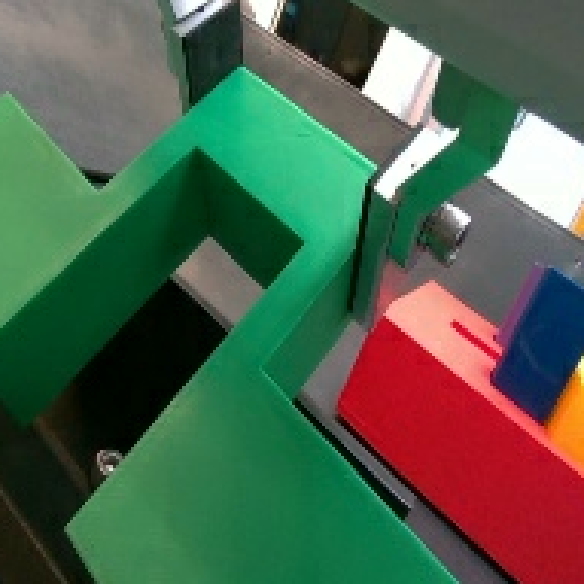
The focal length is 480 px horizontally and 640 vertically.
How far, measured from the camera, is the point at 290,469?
9.4 cm

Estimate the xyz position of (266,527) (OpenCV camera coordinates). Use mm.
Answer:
(-5, 33, 88)

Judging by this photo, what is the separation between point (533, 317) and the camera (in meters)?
0.26

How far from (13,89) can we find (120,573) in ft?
0.95

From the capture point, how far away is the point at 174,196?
0.14 metres

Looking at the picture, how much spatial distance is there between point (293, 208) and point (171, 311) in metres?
0.05

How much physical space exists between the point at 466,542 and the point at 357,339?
0.17m

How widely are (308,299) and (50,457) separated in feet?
0.27

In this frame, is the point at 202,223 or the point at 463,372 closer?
the point at 202,223

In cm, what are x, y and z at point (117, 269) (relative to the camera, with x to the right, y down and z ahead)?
(-4.9, -0.5, 12.9)

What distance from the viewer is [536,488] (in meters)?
0.23

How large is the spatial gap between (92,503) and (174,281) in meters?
0.07

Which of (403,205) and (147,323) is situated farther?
(147,323)

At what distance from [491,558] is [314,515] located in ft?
0.64

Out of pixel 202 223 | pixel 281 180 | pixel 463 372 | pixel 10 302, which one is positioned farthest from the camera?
pixel 463 372

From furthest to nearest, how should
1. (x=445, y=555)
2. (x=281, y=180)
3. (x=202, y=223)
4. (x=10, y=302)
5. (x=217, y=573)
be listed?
(x=445, y=555) → (x=202, y=223) → (x=281, y=180) → (x=10, y=302) → (x=217, y=573)

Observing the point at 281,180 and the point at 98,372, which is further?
the point at 98,372

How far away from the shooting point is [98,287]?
0.411 ft

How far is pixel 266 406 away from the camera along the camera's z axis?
100 mm

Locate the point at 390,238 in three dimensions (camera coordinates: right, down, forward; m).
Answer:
(0.024, -0.009, 0.116)

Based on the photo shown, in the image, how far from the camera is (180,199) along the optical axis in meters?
0.14

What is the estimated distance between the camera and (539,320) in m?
0.26

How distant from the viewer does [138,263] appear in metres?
0.14
